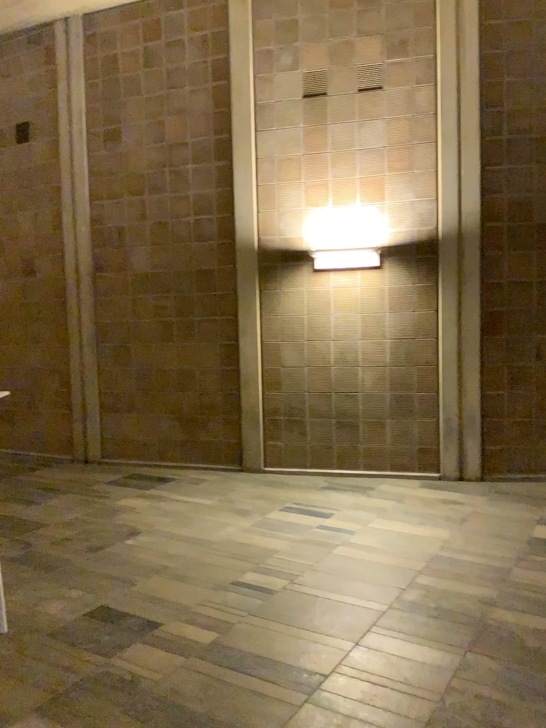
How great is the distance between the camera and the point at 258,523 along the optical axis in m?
4.45

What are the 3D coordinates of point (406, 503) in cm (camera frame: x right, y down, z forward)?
(106, 116, 476)

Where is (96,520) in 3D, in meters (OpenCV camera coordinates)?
(-1.31, 1.23, 4.52)

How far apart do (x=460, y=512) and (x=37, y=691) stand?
314 cm

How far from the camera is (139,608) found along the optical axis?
3139 mm

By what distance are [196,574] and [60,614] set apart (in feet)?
2.58

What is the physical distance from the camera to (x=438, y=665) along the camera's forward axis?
2557mm

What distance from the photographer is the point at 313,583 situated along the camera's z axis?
3.41 meters

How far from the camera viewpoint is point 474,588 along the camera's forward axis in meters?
3.28

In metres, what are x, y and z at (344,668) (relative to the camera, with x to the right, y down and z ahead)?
(0.30, 1.32, 2.55)

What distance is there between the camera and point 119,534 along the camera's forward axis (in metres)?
4.22

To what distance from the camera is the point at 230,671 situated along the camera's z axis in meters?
2.56

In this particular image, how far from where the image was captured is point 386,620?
2961 millimetres

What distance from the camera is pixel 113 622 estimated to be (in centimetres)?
300
